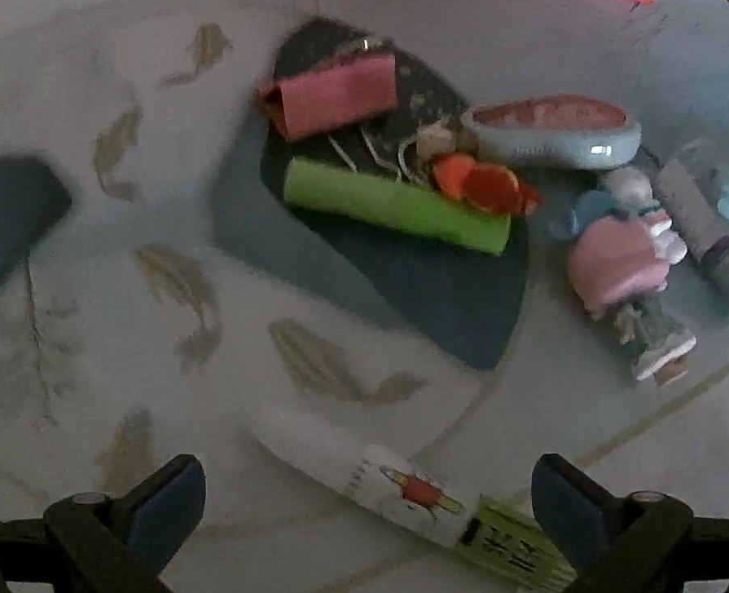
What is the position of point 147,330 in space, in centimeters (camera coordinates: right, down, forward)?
(-6.8, 1.0, 18.2)

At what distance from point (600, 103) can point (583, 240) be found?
0.08m

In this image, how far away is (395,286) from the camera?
0.663 ft

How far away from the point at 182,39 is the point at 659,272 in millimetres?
225

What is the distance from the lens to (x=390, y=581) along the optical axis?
155 millimetres

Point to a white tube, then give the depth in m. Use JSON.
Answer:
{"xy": [375, 484], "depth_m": 0.164}

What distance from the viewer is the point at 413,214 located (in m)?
0.20

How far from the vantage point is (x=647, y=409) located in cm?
19.1

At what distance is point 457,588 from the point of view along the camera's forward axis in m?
0.16

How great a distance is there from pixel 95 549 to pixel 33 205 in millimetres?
167

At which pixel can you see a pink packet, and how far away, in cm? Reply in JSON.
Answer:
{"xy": [335, 99], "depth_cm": 22.0}

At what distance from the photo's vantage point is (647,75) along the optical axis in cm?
29.5

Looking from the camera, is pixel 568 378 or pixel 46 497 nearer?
pixel 46 497

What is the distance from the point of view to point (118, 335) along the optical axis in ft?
0.59

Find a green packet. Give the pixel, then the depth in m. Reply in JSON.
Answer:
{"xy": [395, 203], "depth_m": 0.201}

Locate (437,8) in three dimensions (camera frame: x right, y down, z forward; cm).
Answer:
(3.8, -15.1, 29.2)

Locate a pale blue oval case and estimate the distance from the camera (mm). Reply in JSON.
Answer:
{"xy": [554, 140], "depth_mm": 216}

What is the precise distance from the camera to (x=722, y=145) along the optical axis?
276mm

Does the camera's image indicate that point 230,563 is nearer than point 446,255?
Yes

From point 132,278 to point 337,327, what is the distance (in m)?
0.07

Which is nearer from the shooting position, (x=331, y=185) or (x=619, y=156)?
(x=331, y=185)
